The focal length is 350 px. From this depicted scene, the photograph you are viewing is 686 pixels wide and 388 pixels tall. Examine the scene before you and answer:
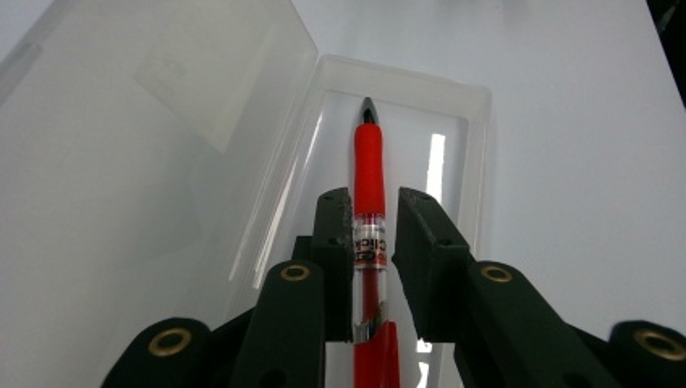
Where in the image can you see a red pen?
(369, 162)

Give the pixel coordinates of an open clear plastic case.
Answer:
(481, 122)

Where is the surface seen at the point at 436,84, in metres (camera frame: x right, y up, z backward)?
(0.044, 0.052, -0.167)

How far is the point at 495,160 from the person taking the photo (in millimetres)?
152

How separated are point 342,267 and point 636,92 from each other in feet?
0.59

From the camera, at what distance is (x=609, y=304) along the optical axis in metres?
0.13

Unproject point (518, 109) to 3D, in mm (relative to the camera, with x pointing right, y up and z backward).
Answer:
(81, 40, -162)

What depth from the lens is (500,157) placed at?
15.2 centimetres

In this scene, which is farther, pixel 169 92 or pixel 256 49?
pixel 256 49

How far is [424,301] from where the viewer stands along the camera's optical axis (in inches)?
3.01

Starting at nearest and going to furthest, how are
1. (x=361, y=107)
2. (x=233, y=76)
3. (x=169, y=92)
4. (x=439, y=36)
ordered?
(x=169, y=92), (x=233, y=76), (x=361, y=107), (x=439, y=36)

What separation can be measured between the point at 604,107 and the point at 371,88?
11.0cm

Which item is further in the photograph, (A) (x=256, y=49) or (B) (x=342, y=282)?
(A) (x=256, y=49)

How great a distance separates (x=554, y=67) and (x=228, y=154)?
16.1cm

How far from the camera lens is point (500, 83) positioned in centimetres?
16.8

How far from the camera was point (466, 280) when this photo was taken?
0.234 feet

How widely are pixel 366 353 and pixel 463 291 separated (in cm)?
3.2

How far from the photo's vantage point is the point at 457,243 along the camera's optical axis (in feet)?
0.24

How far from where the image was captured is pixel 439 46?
6.96 inches
